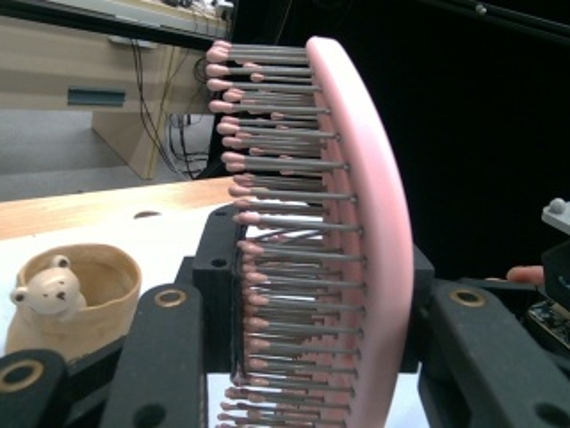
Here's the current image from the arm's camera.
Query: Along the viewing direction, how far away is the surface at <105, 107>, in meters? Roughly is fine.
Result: about 1.46 m
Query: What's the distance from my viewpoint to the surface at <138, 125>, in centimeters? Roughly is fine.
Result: about 170 cm
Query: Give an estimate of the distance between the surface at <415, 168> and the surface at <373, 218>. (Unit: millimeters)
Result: about 1277 mm
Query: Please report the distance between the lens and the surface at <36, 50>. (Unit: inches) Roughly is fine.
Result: about 47 in
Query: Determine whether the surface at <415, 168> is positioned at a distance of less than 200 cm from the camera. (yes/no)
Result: yes
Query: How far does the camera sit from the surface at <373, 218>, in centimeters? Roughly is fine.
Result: about 7 cm
